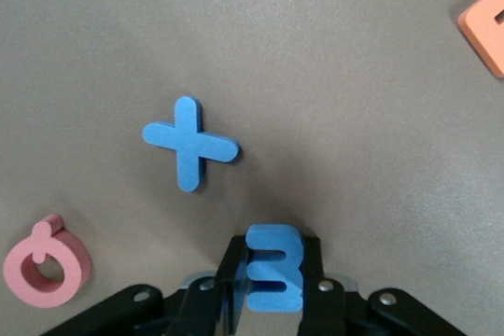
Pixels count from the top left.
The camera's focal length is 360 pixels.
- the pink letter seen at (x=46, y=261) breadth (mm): 35
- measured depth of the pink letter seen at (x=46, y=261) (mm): 158
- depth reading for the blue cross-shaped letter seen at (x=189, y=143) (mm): 143
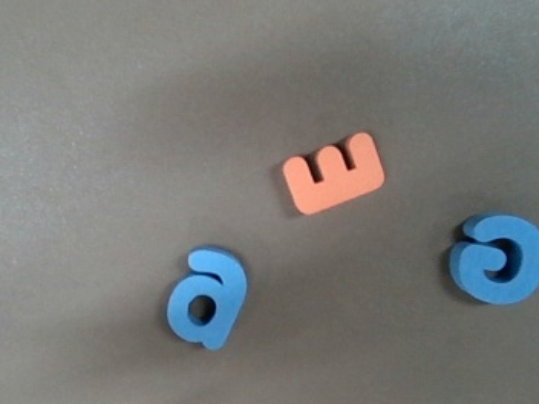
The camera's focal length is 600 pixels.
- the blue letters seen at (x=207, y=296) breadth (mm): 24
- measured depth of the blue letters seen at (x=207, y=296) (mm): 214
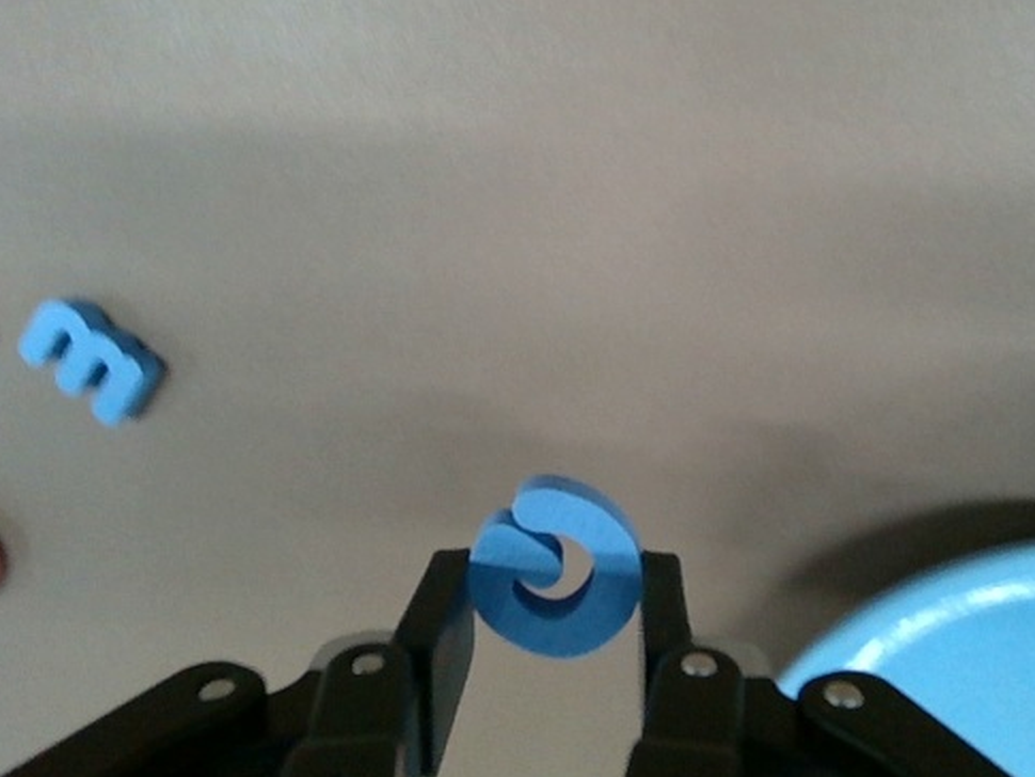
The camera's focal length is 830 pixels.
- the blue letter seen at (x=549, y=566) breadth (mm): 33
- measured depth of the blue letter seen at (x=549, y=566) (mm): 151
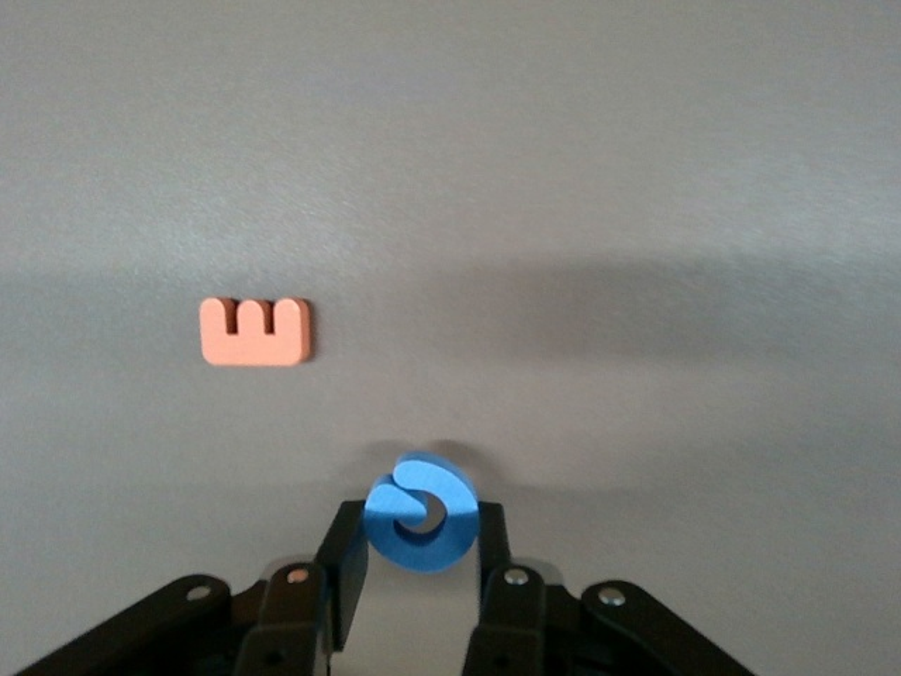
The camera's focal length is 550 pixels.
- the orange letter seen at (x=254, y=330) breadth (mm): 20
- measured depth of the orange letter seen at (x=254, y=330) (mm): 164
